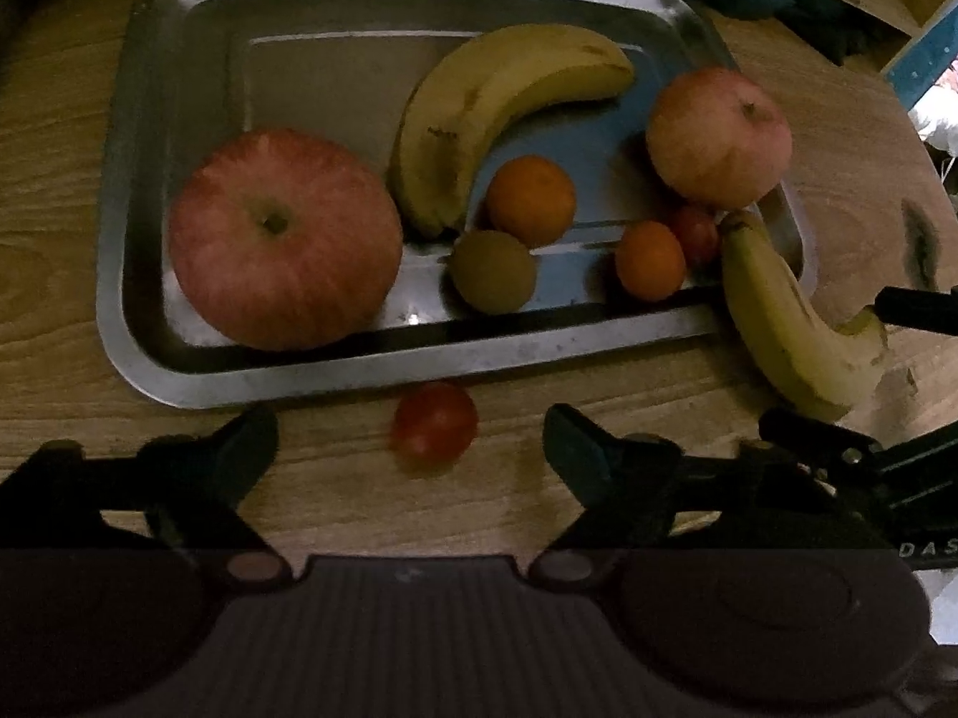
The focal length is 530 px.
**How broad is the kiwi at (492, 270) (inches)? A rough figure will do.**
1 in

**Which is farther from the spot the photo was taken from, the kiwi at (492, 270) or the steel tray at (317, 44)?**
The steel tray

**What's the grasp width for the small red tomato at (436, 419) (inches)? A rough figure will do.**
1 in

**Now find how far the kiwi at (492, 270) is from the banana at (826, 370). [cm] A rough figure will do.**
14 cm

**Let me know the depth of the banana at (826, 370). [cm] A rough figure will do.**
16 cm

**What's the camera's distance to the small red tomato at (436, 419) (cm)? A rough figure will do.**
15 cm

